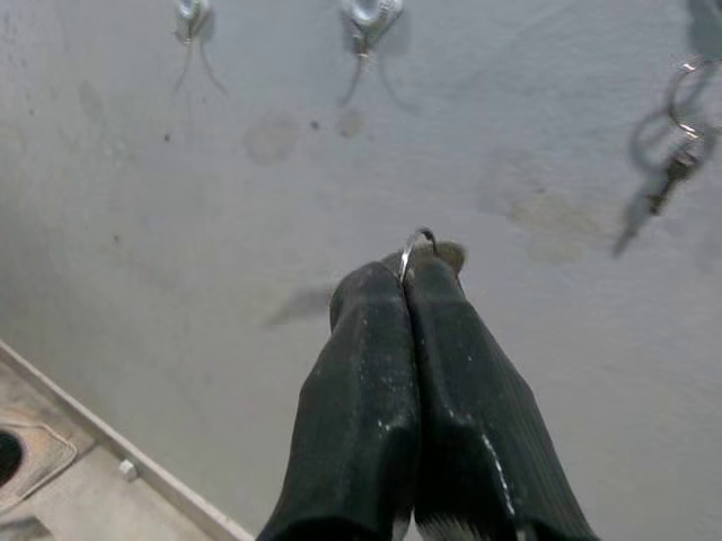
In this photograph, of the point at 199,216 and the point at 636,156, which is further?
the point at 199,216

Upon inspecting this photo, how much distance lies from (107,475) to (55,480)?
11.0 centimetres

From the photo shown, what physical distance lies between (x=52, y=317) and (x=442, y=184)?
1.01 meters

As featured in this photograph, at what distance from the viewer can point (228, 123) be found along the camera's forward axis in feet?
1.60

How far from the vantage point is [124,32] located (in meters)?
0.54

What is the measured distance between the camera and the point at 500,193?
34.5cm

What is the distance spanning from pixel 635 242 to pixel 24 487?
4.187 ft

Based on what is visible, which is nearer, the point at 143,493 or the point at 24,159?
the point at 24,159

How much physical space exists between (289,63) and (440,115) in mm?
158

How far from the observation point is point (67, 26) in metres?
0.60

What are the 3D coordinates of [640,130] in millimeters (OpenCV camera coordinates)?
(173, -82, 279)

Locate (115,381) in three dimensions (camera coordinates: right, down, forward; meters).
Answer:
(-0.505, 0.245, 0.939)

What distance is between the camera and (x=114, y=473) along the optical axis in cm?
104.2

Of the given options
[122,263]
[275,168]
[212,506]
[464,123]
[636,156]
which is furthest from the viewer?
[212,506]

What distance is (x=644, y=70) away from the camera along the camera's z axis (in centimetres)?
26.8

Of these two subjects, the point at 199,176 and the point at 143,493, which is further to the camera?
the point at 143,493

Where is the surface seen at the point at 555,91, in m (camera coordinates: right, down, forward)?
(0.130, -0.114, 0.301)

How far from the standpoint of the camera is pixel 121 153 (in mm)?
633

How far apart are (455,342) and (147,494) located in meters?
1.16

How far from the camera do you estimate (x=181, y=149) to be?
0.55m

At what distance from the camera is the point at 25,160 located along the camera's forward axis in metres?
0.83

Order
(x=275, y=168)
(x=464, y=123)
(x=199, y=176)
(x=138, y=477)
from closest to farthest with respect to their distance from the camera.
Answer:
(x=464, y=123), (x=275, y=168), (x=199, y=176), (x=138, y=477)

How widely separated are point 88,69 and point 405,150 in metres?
0.49
